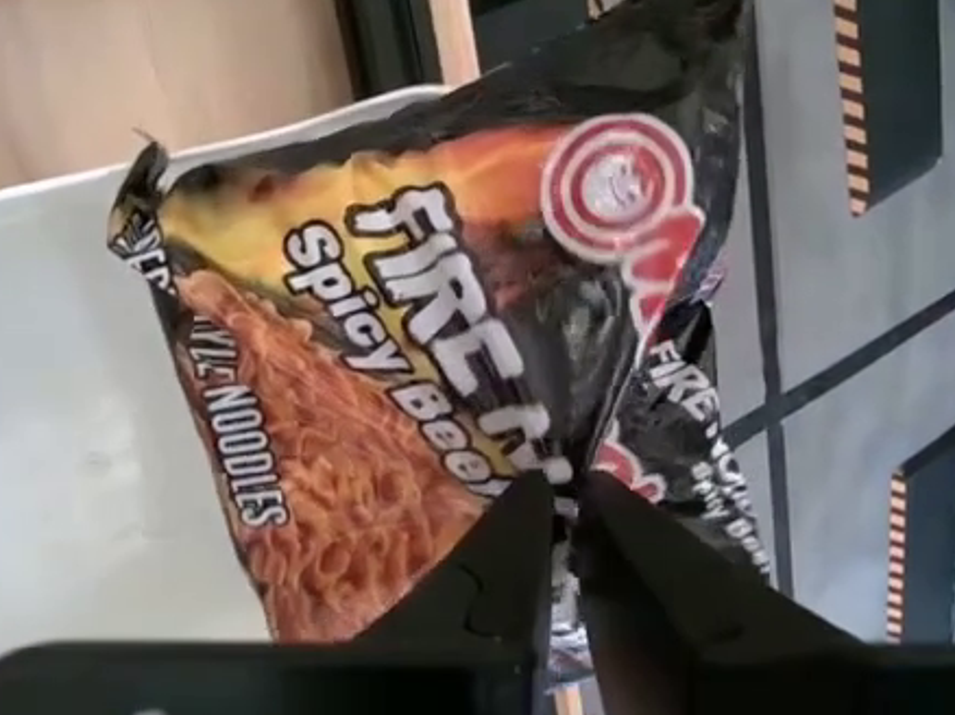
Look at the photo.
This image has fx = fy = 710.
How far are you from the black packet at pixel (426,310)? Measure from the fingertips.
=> 3.7 cm in a straight line.
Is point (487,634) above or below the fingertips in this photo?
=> Point (487,634) appears below the fingertips in the photo.
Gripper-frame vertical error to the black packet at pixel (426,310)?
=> Go 2.8 cm up.
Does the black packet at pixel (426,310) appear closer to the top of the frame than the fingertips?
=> Yes.
